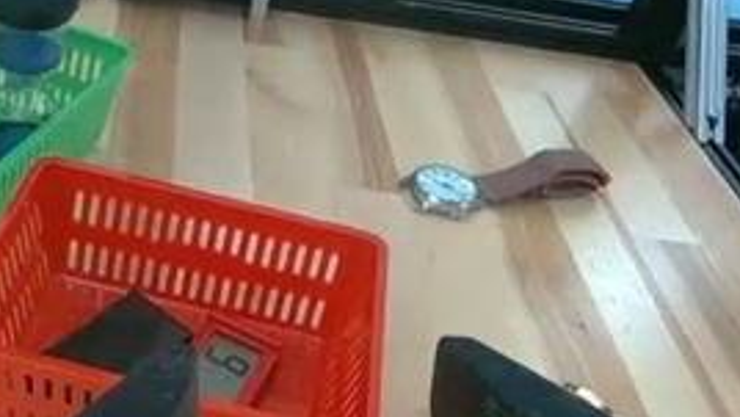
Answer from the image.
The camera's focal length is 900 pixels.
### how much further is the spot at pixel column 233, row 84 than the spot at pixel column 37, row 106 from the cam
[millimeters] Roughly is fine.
Around 142 millimetres, I think.

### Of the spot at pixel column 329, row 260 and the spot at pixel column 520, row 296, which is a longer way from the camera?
The spot at pixel column 520, row 296 is farther.

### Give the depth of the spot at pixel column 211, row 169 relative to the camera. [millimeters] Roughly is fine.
It's 487 millimetres away.

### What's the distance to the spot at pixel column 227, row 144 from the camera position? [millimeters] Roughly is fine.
About 511 millimetres from the camera.

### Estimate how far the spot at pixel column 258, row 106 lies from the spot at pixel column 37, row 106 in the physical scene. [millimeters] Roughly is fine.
It comes to 159 millimetres.

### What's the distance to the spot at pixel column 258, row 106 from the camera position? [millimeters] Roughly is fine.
It's about 552 millimetres away.

